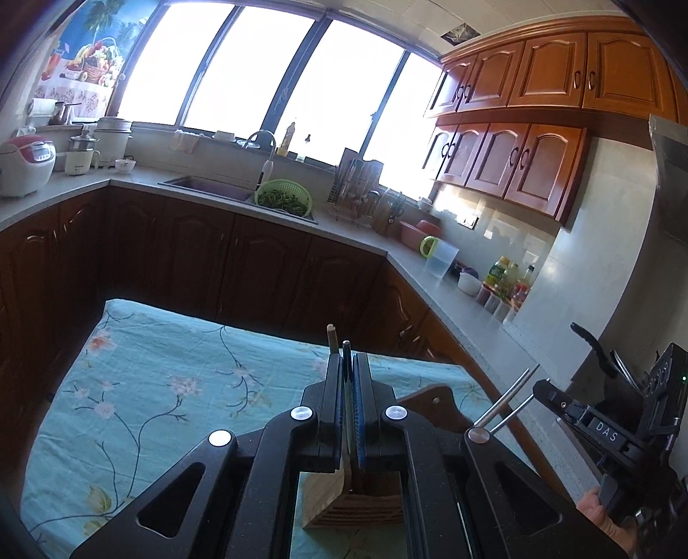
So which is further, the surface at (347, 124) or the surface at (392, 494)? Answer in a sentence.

The surface at (347, 124) is further away.

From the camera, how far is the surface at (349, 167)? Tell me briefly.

Somewhere near 1.37 m.

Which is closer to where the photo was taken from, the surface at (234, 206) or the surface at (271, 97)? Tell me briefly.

The surface at (234, 206), it seems.

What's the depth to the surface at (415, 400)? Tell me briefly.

Roughly 0.19 m.

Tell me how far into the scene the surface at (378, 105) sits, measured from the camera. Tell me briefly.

Approximately 1.53 m.

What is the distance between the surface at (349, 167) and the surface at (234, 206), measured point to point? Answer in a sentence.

I get 0.70 m.

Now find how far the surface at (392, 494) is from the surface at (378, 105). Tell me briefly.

Close to 2.02 m.

